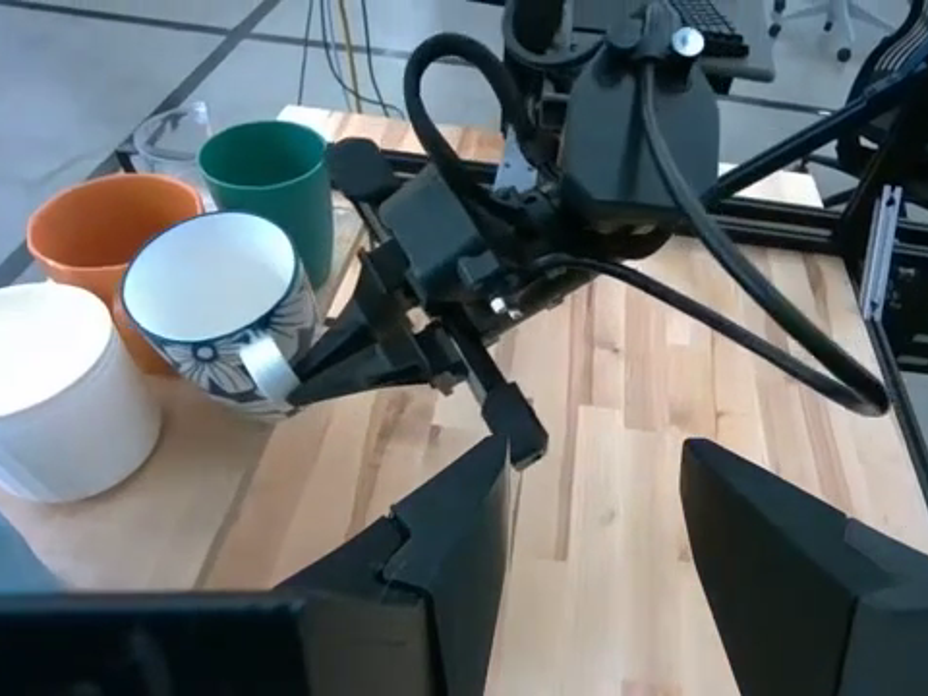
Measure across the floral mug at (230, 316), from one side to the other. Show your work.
Actual size ≈ 7.9 cm
Opposite edges: (177, 370), (294, 253)
Size in the image = √((294 - 177)² + (370 - 253)²) = 165 px
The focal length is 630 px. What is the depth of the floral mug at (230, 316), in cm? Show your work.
Distance from the camera = focal length × actual size / size in the image = 630 × 7.9 / 165 = 30.2 cm
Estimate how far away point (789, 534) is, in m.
0.07
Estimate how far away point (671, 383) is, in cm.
62.8
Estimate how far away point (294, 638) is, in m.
0.04
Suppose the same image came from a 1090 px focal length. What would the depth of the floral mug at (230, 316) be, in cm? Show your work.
Distance from the camera = focal length × actual size / size in the image = 1090 × 7.9 / 165 = 52.2 cm
